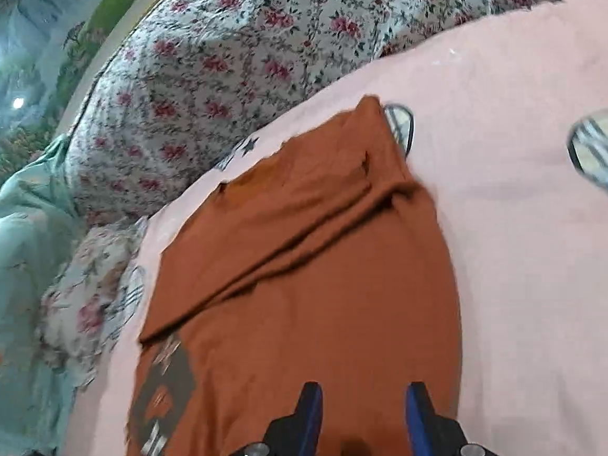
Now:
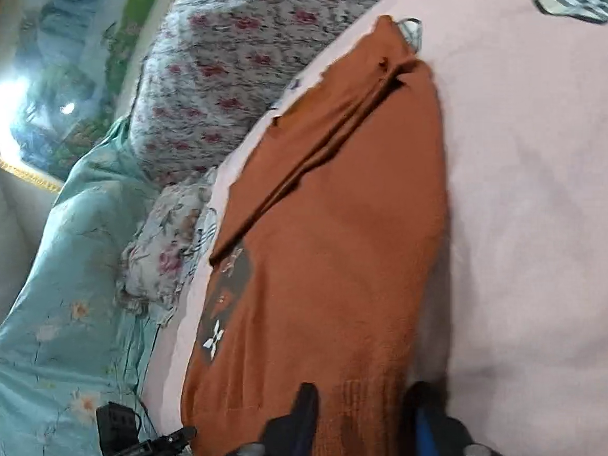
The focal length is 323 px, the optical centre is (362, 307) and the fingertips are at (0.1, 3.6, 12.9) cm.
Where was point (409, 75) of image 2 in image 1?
[407, 203]
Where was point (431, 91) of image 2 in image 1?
[437, 240]
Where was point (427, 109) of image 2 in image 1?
[429, 261]
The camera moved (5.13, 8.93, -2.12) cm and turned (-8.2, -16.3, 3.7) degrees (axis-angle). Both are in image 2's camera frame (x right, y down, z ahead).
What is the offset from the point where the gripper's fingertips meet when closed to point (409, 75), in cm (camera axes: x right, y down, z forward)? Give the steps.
Match in image 1: (407, 203)
Lens distortion: too large to triangulate
Depth by eye ≈ 22.0 cm
Right of the camera ≈ 4.0 cm
Down from the camera ≈ -19.7 cm
Offset = (right, down, depth) − fingertips = (4.0, -19.7, 22.0) − (0.1, 3.6, 12.9) = (3.9, -23.3, 9.1) cm
Between the fingers? no
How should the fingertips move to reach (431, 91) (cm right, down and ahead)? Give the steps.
Match in image 1: (437, 240)
Lens distortion: too large to triangulate
Depth by eye ≈ 19.2 cm
Right of the camera ≈ 5.0 cm
Down from the camera ≈ -15.6 cm
Offset = (right, down, depth) − fingertips = (5.0, -15.6, 19.2) − (0.1, 3.6, 12.9) = (4.9, -19.2, 6.3) cm
Between the fingers? no
